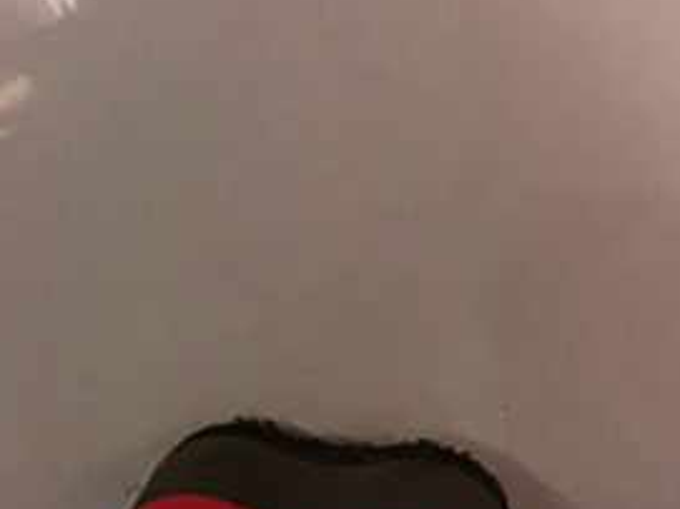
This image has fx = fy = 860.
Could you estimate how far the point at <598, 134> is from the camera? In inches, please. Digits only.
4
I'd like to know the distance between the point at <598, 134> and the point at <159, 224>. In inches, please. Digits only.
2
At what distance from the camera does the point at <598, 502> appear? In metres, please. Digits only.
0.11
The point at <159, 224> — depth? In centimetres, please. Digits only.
9
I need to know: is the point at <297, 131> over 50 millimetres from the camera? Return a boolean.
true
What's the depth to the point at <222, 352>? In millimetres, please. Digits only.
90
